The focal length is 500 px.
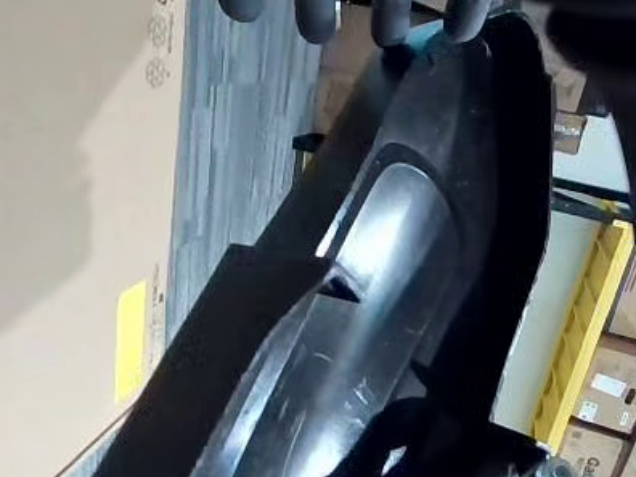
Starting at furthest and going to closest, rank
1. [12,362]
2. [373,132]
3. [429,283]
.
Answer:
[12,362]
[429,283]
[373,132]

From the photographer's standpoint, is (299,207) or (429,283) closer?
(299,207)

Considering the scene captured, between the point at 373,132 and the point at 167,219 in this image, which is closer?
the point at 373,132

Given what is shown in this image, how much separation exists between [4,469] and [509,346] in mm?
336

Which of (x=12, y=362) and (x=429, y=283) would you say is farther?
(x=12, y=362)

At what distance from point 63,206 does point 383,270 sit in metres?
0.240

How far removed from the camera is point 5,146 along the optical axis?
290mm

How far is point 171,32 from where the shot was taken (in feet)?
1.288

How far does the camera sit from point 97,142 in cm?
35.5

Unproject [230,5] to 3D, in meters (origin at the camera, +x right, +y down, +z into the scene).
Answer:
(-0.022, -0.060, 0.130)

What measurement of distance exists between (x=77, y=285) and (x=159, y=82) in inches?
6.31

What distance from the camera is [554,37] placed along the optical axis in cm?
6.2

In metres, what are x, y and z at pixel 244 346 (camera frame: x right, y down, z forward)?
(-0.015, 0.023, 0.109)

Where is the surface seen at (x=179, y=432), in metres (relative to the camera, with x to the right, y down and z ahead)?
(-0.026, 0.038, 0.103)

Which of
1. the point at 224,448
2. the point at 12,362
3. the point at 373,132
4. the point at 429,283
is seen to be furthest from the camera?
the point at 12,362

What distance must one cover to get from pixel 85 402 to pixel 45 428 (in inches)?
1.49

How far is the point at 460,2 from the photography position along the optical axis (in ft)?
0.424

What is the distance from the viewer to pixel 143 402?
109 mm

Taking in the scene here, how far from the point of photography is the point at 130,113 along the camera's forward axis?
0.377 meters

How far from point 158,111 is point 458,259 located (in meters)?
0.280

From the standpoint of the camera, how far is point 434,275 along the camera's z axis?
22.6cm

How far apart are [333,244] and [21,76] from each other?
24.6 cm

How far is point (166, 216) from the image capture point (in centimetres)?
45.8
